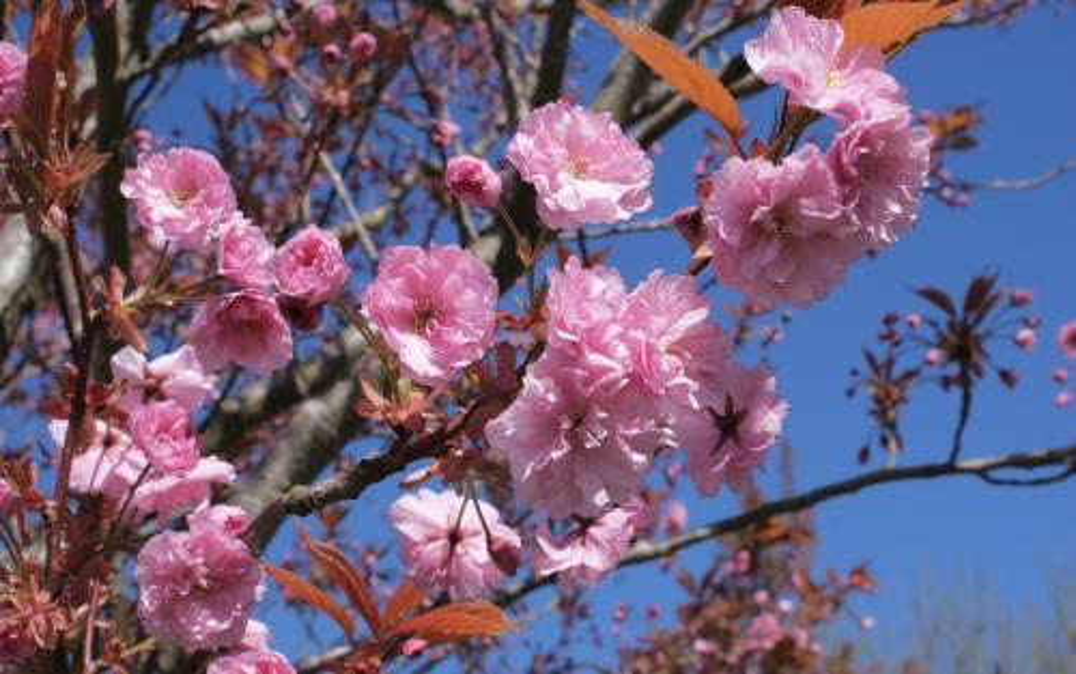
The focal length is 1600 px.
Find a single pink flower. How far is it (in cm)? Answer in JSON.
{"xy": [575, 438], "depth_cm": 47.2}
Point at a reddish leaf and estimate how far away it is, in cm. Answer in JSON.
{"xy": [457, 623], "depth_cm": 55.7}
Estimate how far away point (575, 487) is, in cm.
47.8
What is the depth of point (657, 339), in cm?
46.0
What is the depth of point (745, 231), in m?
0.46
